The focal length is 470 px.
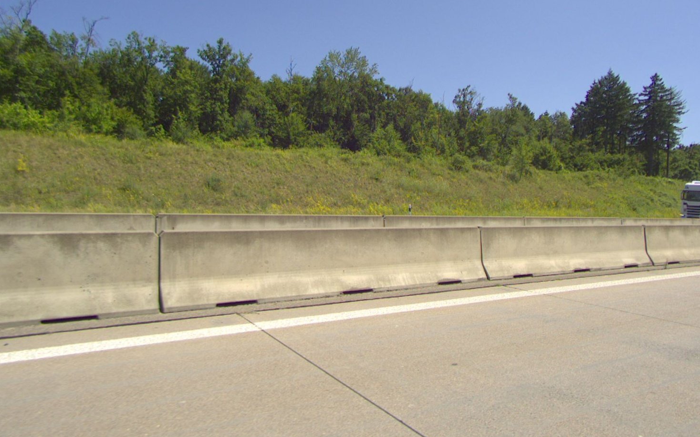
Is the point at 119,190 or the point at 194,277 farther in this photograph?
the point at 119,190

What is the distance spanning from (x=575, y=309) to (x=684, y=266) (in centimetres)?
674

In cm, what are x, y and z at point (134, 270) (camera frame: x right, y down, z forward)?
(-272, 64, 585)

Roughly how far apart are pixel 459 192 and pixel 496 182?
24.9 feet

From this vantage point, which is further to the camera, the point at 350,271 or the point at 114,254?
the point at 350,271

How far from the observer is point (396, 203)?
37.9 m

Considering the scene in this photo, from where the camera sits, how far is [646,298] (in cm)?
744

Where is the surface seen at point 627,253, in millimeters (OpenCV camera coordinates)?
(6928, 832, 12109)

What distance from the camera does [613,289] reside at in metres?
8.01

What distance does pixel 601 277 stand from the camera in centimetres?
939

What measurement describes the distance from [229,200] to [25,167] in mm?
12154

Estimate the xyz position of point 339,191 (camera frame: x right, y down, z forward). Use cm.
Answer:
(-88, -214, 3788)

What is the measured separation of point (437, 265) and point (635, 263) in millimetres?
6023

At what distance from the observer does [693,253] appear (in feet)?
45.0

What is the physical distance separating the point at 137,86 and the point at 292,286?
6537 centimetres

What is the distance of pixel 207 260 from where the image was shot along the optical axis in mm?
6408

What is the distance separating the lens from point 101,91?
4919 cm

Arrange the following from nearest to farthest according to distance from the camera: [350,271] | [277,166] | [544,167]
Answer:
[350,271], [277,166], [544,167]

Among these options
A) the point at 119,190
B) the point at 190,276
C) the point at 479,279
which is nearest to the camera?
the point at 190,276

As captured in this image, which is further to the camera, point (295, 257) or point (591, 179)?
point (591, 179)

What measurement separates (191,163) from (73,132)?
26.5 feet

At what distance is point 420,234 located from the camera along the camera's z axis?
8.52 meters

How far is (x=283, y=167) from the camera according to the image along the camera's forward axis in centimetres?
3805
